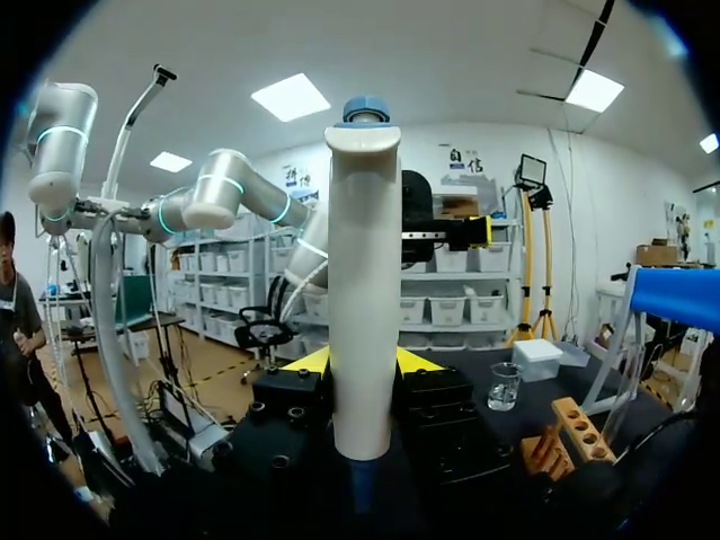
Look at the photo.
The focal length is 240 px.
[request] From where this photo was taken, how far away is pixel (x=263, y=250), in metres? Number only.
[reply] 2.493
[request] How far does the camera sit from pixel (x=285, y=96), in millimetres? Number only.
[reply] 1717
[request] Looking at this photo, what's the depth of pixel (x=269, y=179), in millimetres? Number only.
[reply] 2922
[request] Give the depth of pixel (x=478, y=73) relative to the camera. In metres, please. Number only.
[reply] 1.321
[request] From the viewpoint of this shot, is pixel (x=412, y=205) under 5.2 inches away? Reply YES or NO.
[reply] NO
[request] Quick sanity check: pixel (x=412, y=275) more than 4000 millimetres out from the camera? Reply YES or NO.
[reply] NO
